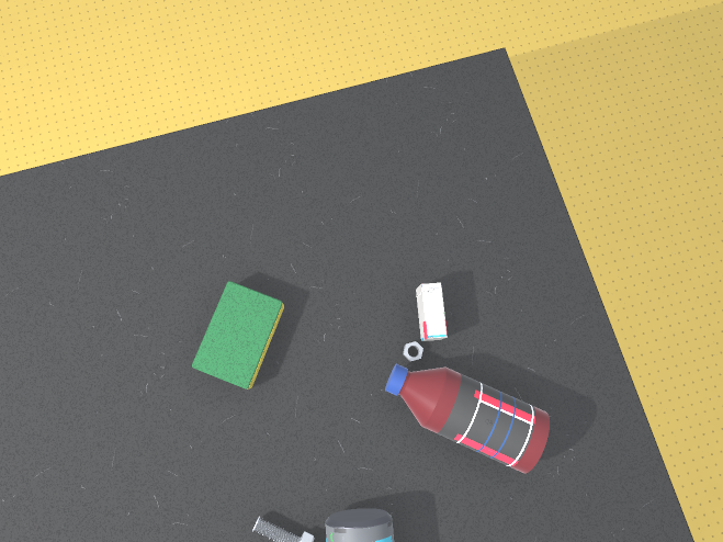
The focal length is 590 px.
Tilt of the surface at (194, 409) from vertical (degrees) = 90
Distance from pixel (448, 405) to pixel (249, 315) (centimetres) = 22.3
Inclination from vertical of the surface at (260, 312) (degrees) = 90
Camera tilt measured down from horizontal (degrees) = 79
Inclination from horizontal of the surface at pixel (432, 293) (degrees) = 0
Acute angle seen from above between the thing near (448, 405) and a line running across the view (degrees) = 23
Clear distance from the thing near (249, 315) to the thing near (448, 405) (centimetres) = 13.3
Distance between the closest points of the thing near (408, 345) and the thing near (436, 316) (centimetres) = 0.6
